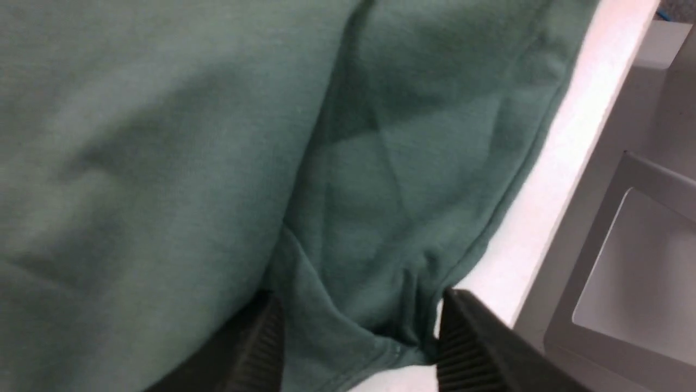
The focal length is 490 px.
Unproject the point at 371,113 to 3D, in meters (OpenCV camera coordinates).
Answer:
(0.005, -0.020, 0.111)

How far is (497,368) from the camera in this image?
3.19 inches

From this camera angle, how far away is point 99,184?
105 mm

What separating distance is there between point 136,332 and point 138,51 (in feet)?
0.201

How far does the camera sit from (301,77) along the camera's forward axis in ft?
0.337

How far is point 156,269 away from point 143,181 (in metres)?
0.019

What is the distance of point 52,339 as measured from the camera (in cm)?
10.9

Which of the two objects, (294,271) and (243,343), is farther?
(294,271)

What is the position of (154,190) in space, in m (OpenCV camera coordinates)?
(-0.043, -0.002, 0.108)

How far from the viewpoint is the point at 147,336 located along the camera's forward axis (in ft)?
0.361

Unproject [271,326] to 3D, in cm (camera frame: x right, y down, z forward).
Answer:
(-1.7, 2.6, 10.5)

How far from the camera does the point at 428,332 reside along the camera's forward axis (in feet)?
0.391

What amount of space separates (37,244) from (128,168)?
2.4cm

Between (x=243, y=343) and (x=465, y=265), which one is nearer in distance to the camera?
(x=243, y=343)

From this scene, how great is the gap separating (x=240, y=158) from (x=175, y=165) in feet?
0.046

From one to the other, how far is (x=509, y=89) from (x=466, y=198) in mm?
28

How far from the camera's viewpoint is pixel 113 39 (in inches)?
4.01

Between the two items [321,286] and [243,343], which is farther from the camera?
[321,286]

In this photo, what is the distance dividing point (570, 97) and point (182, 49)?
92 mm

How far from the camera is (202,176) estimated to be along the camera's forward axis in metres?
0.098

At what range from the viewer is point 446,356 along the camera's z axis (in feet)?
0.360
